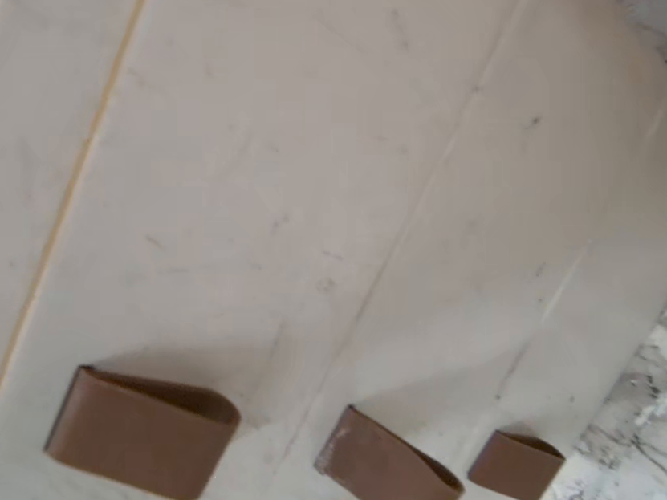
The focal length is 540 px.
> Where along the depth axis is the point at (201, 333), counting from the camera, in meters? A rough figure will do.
About 0.11 meters
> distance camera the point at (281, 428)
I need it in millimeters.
About 139 millimeters
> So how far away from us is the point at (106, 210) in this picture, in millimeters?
About 89 millimeters
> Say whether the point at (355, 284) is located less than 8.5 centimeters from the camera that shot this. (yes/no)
No
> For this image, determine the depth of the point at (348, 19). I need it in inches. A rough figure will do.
About 4 inches
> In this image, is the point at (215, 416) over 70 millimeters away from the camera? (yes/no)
Yes
